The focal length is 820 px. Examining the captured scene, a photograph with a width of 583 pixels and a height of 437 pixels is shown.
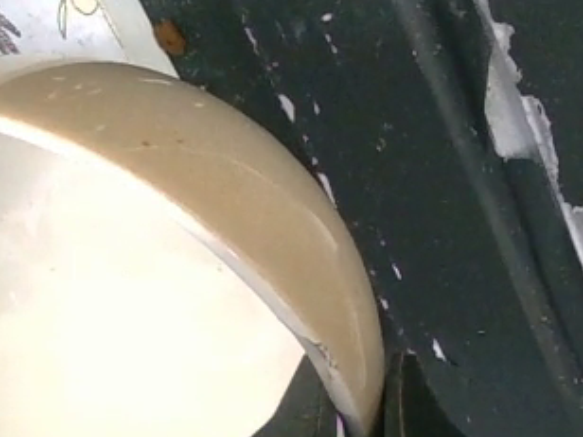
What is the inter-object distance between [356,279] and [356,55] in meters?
0.088

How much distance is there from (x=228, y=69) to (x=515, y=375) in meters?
0.119

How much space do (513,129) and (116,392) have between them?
0.113 m

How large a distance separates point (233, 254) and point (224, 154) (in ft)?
0.068

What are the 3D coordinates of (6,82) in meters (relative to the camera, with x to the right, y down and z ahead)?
(-0.040, -0.019, 0.121)

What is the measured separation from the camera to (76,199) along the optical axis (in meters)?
0.171

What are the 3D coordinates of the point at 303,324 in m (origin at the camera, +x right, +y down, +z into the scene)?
(0.002, 0.014, 0.111)

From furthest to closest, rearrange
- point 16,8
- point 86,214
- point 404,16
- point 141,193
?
point 16,8, point 404,16, point 86,214, point 141,193

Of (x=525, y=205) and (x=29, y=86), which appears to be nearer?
(x=29, y=86)

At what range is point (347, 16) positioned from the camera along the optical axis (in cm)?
20.1

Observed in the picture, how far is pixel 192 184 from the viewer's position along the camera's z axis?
0.113 m

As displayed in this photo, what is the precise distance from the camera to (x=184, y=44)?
223 millimetres

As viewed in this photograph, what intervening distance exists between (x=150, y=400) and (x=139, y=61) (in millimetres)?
96

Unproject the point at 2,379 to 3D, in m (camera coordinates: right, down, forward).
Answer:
(-0.062, 0.035, 0.181)

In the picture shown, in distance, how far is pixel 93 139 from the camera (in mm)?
112

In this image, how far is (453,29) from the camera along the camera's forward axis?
192 mm

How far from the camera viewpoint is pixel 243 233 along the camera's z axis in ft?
0.370

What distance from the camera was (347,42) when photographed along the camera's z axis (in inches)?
8.04

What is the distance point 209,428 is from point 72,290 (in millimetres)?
42

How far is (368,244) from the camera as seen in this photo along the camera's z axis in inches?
9.03

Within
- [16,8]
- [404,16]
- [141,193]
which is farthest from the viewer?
[16,8]

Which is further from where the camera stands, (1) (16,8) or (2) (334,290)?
(1) (16,8)

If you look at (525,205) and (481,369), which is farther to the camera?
(481,369)
